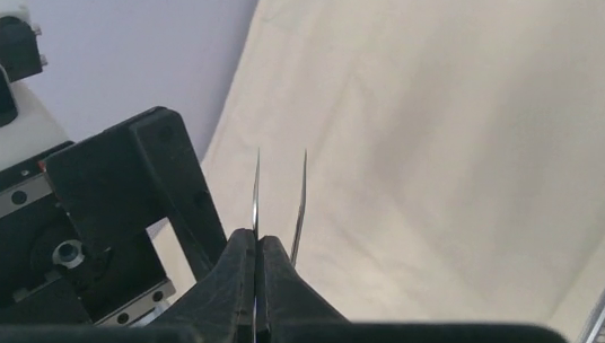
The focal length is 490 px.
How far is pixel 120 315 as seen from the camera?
0.221 m

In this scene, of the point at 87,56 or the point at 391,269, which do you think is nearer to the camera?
the point at 391,269

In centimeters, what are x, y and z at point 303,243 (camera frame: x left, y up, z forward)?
(0.0, -8.1, 55.1)

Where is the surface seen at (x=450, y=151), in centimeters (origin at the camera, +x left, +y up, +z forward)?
(-12.2, 1.6, 41.5)

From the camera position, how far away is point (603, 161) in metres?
0.321

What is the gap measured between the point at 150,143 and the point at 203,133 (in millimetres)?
652

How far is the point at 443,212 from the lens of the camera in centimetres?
41.0

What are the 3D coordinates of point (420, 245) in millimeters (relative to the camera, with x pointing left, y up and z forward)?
(-99, -63, 422)

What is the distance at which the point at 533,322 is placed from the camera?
1.112 feet

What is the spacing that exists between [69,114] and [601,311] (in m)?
0.696

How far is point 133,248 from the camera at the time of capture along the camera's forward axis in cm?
22.8

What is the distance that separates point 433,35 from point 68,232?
364 mm

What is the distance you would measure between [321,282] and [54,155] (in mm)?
371

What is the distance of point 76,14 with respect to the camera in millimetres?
658

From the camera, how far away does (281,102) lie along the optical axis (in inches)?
25.35

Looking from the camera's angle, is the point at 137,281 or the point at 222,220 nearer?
the point at 137,281

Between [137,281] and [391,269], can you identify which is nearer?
[137,281]

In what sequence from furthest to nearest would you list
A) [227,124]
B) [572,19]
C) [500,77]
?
[227,124] → [500,77] → [572,19]

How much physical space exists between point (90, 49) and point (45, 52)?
61 mm

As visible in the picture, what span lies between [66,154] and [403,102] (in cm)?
34.4

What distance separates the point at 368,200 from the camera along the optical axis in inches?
18.98

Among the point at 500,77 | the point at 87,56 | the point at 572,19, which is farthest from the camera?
the point at 87,56

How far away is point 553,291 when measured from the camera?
0.329 meters
